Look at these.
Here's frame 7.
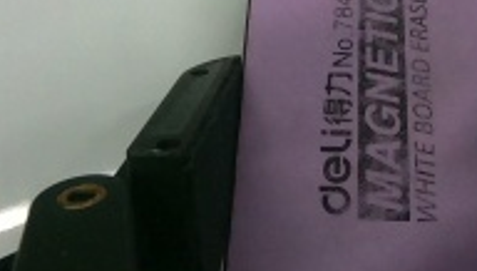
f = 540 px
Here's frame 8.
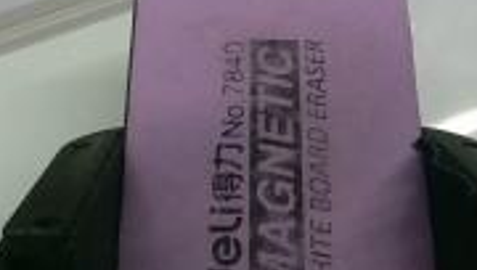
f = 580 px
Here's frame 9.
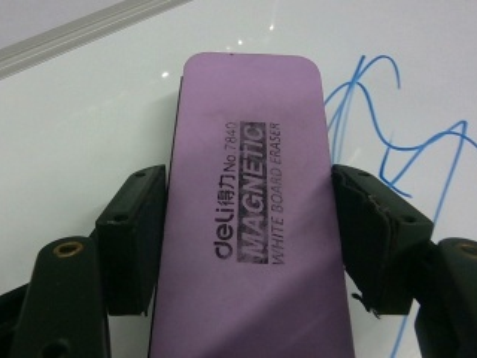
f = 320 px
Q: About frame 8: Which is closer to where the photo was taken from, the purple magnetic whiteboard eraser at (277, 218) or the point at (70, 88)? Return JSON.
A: {"result": "purple magnetic whiteboard eraser at (277, 218)"}
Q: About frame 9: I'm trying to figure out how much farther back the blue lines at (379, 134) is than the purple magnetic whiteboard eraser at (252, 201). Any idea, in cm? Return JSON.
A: {"result_cm": 5.8}
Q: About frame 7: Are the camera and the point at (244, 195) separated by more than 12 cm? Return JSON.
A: {"result": false}
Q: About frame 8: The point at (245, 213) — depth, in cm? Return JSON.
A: {"result_cm": 8.5}
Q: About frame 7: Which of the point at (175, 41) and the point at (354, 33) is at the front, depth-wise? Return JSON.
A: {"result": "point at (354, 33)"}
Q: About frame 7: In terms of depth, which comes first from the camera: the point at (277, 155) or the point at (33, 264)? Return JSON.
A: {"result": "point at (33, 264)"}
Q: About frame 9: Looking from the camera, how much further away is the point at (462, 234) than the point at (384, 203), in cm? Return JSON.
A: {"result_cm": 5.3}
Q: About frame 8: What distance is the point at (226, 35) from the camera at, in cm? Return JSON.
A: {"result_cm": 9.6}
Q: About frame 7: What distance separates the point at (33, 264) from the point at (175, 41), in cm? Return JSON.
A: {"result_cm": 8.8}
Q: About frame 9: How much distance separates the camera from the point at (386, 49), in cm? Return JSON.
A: {"result_cm": 16.8}
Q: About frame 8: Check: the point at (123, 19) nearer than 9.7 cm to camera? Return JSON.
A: {"result": false}
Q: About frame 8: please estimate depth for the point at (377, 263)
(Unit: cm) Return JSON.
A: {"result_cm": 8.3}
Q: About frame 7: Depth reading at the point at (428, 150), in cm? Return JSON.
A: {"result_cm": 8.1}
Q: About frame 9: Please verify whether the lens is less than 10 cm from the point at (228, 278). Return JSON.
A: {"result": true}
